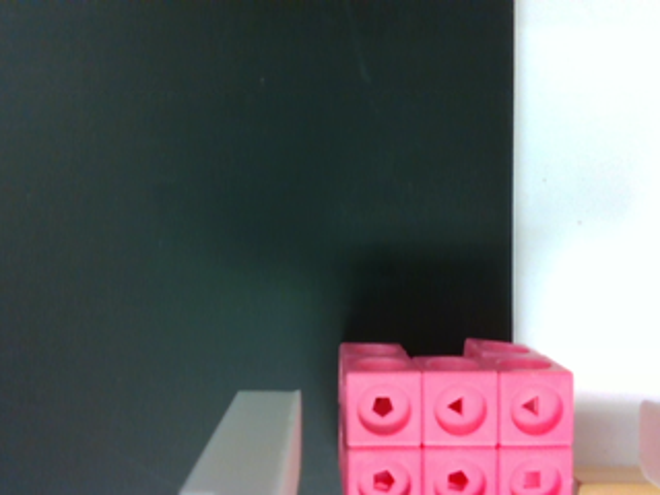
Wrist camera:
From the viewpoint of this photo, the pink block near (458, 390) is 6 in away.
